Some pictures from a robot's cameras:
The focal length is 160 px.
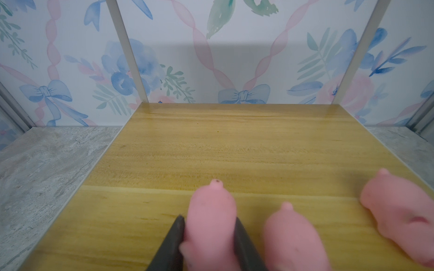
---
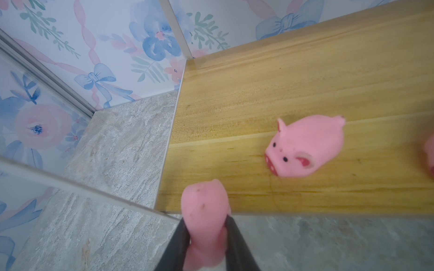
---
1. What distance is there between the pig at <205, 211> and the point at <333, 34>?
Around 21.3 cm
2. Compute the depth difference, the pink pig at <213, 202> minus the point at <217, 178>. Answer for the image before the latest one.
Around -5.8 cm
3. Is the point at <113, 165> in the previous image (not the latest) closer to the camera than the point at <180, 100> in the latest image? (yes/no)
Yes
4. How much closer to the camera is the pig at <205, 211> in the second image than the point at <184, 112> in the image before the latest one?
13.5 cm
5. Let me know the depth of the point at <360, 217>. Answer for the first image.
Around 11.7 cm
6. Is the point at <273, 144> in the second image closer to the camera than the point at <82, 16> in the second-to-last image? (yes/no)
Yes
